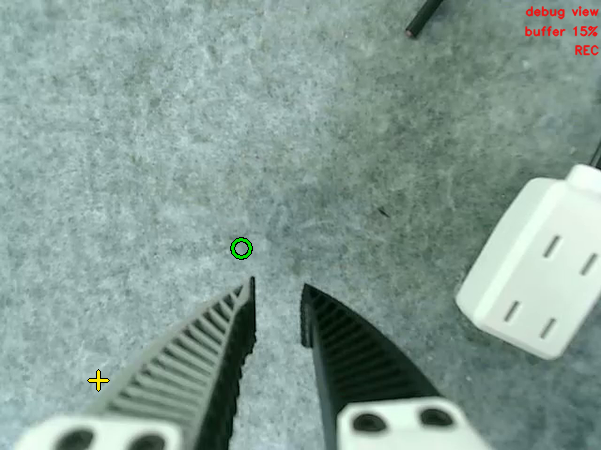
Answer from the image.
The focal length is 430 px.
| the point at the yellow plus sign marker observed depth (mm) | 136 |
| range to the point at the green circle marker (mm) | 129 |
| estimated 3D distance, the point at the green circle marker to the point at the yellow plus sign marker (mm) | 63 |
